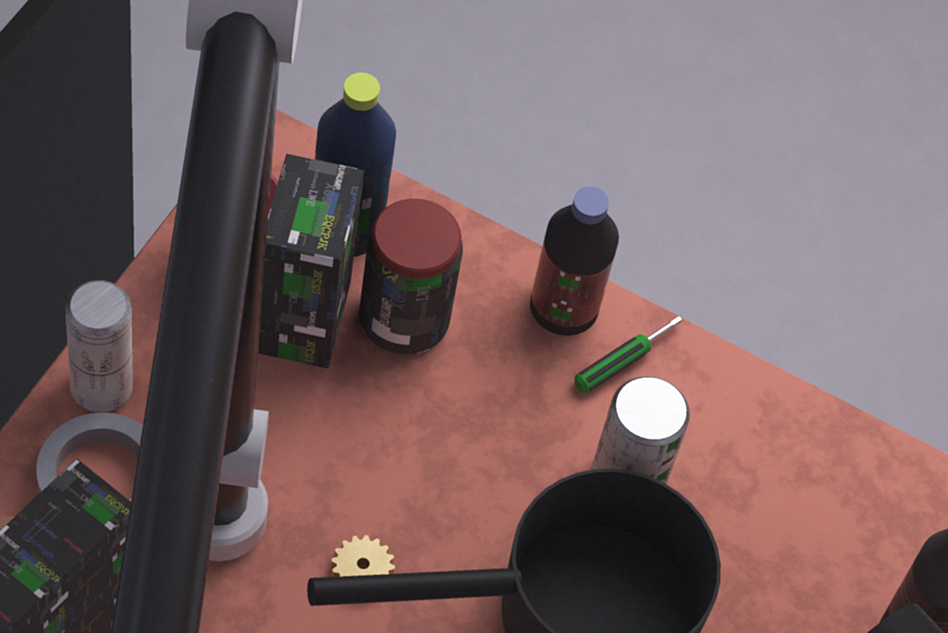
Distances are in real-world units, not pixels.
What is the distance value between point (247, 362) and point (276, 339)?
0.30 meters

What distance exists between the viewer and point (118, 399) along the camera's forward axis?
210.0cm

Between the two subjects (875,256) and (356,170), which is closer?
(356,170)

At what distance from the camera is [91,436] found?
2.09m

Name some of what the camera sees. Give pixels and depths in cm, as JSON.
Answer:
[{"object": "jar", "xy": [410, 276], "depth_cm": 207.2}, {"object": "screwdriver", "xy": [618, 359], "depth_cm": 217.6}]

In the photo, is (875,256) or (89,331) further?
(875,256)

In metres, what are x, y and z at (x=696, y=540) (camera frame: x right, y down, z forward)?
(0.183, 0.185, 2.034)

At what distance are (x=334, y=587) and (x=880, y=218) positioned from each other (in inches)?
55.99

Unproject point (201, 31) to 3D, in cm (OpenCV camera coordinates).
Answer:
(-16.9, -17.6, 152.9)

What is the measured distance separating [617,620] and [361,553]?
221mm

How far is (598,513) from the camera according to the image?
2.08m

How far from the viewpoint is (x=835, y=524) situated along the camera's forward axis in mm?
2133

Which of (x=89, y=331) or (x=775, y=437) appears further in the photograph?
(x=775, y=437)

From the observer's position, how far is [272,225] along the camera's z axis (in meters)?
2.03

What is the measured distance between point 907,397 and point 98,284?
1.29m

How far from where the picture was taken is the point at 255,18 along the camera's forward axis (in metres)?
1.52

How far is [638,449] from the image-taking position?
2027mm

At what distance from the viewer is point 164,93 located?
123.22 inches
